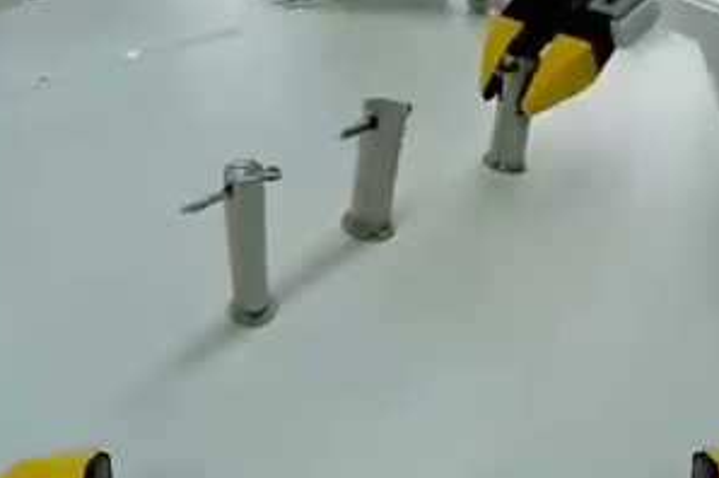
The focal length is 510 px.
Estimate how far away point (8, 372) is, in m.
0.146
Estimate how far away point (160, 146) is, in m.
0.298
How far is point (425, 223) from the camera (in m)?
0.266
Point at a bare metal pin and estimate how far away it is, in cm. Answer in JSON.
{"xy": [367, 220], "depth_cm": 24.2}
